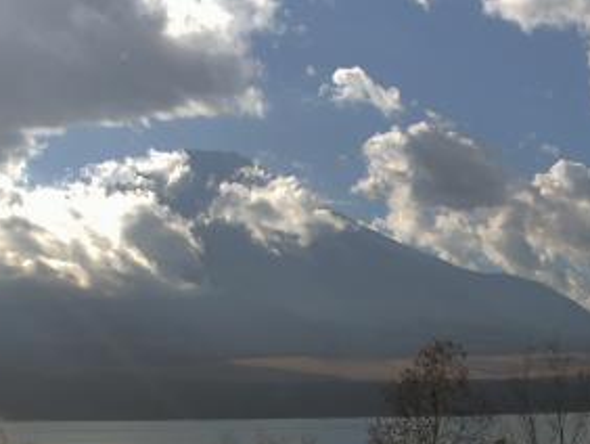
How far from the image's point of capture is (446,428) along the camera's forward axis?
1752 inches

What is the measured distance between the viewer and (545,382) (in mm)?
74021

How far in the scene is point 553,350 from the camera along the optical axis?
2016 inches

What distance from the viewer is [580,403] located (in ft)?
169

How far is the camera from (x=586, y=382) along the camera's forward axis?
2075 inches

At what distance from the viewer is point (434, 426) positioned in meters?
44.0

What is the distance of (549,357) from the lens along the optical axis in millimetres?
53551
